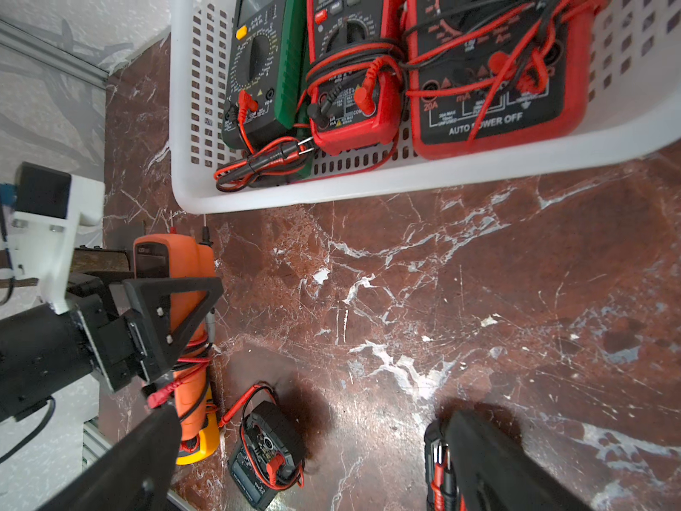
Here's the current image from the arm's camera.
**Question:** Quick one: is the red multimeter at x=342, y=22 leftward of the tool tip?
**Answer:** Nope

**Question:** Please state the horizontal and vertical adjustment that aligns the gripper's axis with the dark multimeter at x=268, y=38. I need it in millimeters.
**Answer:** Go 41 millimeters to the left and 137 millimeters up.

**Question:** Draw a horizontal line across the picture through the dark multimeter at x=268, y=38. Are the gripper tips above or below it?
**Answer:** The gripper tips appear below the dark multimeter at x=268, y=38 in the picture.

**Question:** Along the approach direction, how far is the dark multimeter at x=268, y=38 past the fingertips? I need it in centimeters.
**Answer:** Roughly 25.0 centimeters.

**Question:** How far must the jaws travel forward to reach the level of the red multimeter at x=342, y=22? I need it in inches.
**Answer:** It's 9.1 inches.

